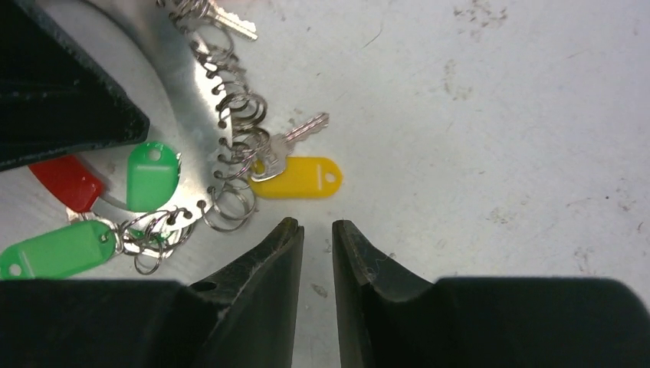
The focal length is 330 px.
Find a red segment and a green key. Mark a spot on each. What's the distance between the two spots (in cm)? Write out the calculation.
Red segment: pixel (68, 180), depth ≈ 14.9 cm
Green key: pixel (152, 172), depth ≈ 15.9 cm
Difference across the image ≈ 3.3 cm
Depth difference = 15.9 − 14.9 = 1.0 cm
Straight-line distance = √(difference across the image² + depth difference²) = √(3.3² + 1.0²) = 3.4 cm
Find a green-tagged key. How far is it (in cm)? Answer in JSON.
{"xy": [57, 254], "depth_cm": 15.0}
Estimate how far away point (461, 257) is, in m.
0.20
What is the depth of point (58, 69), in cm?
10.5
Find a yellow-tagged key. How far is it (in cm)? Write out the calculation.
Position in the image: (310, 179)
Opposite edges: (295, 157), (295, 198)
Size in the image = 198 − 157 = 41 px
Actual size ≈ 2.1 cm
Distance = focal length × actual size / size in the image = 330 × 2.1 / 41 = 16.9 cm
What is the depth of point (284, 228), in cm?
12.5
